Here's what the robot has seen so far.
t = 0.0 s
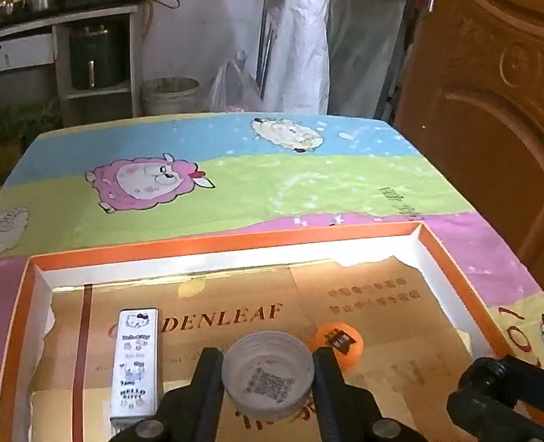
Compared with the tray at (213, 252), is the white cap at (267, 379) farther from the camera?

no

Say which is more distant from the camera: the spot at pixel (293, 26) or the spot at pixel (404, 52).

the spot at pixel (293, 26)

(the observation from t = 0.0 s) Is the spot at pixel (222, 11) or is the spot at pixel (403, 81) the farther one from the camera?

the spot at pixel (222, 11)

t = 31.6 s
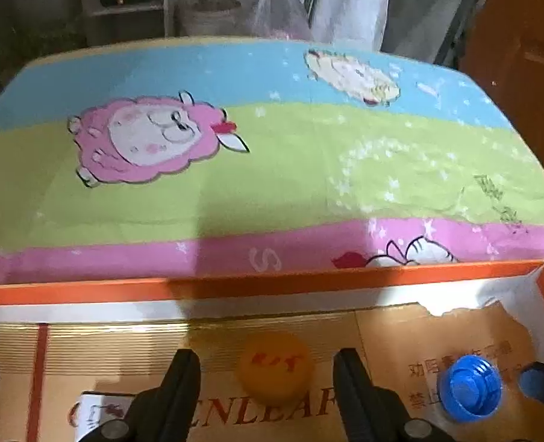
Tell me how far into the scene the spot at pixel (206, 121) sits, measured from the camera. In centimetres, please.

25.6 centimetres

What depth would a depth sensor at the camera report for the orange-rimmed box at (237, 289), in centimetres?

14.2 centimetres

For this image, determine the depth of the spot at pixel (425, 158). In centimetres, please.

26.1 centimetres

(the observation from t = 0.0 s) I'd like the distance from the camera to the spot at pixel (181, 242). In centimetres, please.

24.0 centimetres

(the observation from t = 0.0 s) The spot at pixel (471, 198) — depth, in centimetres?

74.7 centimetres

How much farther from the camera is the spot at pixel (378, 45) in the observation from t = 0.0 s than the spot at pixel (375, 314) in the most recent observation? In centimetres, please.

107.7 centimetres

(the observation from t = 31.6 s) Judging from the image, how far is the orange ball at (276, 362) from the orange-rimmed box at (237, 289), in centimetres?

3.3 centimetres

